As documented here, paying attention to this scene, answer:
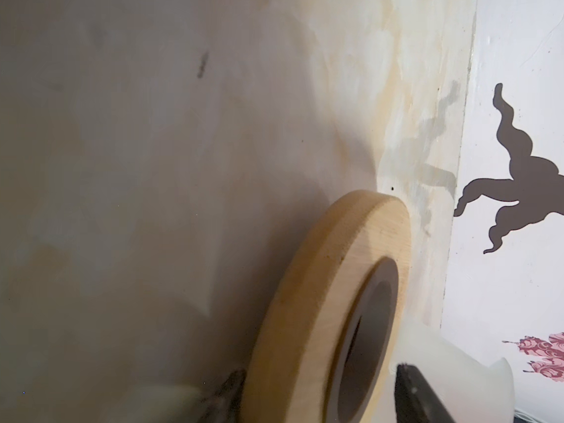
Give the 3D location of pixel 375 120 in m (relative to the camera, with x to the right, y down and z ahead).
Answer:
(0.042, -0.038, 0.141)

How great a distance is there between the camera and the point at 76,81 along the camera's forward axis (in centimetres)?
5.2

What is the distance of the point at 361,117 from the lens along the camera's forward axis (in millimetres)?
130

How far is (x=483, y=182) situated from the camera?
0.399 m

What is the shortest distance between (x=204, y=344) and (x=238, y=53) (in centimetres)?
6.6

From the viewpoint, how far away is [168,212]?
0.070m

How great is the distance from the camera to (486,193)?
0.407 meters

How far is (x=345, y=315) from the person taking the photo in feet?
0.289

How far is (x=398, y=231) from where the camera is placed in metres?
0.115

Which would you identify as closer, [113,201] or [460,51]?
[113,201]

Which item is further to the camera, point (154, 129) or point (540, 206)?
point (540, 206)

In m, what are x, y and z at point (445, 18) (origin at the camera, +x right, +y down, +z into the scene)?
(0.102, -0.113, 0.191)

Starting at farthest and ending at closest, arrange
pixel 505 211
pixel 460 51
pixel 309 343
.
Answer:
pixel 505 211 > pixel 460 51 > pixel 309 343

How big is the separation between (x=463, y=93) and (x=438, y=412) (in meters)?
0.293

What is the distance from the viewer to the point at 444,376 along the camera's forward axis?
0.195 meters

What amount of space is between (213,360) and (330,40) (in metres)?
0.093

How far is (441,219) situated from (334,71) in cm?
27.7
